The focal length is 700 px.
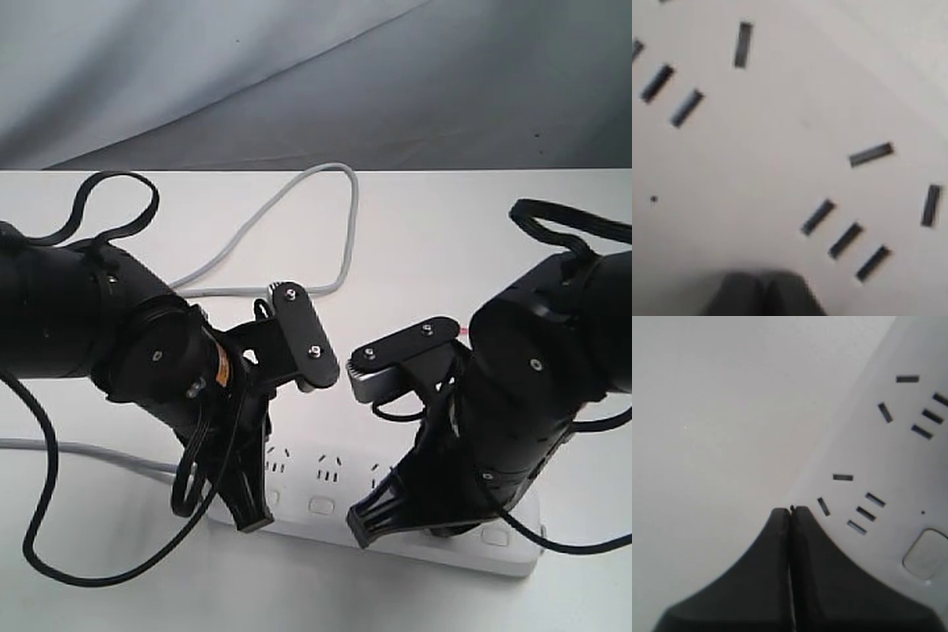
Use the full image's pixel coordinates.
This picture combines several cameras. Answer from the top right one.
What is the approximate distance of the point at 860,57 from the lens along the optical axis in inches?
4.70

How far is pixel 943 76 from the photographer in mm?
121

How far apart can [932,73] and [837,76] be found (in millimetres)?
16

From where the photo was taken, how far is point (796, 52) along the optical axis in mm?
118

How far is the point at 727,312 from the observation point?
100mm

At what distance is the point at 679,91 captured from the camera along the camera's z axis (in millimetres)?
117

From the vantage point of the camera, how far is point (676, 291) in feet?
0.406

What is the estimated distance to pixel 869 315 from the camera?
0.413ft

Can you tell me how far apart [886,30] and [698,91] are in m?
0.033

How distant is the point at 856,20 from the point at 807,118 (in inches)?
0.72

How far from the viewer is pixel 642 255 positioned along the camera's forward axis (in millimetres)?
122

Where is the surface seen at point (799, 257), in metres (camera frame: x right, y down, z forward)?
(0.002, 0.017, 0.124)

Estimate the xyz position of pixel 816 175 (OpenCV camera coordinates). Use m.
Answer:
(0.005, 0.003, 0.121)

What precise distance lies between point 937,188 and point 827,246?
0.85 inches
